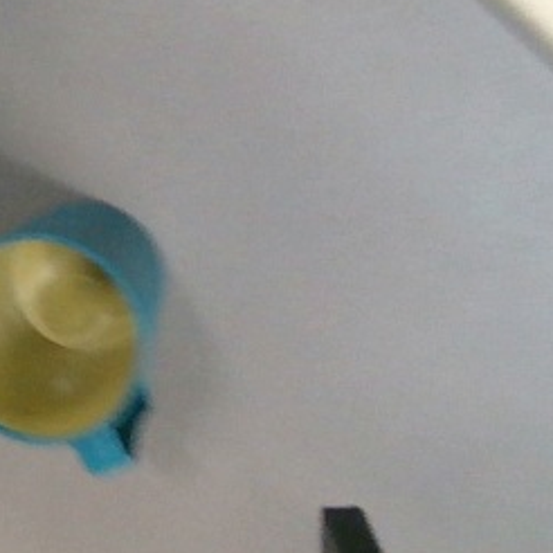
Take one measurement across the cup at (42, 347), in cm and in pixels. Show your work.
True span: about 10.1 cm
Endpoints: (30, 442), (60, 208)
Span in pixels = sqrt((60 - 30)^2 + (442 - 208)^2) = 236 px
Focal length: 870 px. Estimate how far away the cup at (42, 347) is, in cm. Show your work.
Distance = focal length * true span / span in pixels = 870 * 10.1 / 236 = 37.2 cm
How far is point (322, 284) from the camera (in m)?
0.41
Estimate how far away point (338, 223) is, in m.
0.40
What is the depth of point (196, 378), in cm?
42.0
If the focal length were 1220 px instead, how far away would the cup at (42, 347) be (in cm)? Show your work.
Distance = focal length * true span / span in pixels = 1220 * 10.1 / 236 = 52.2 cm
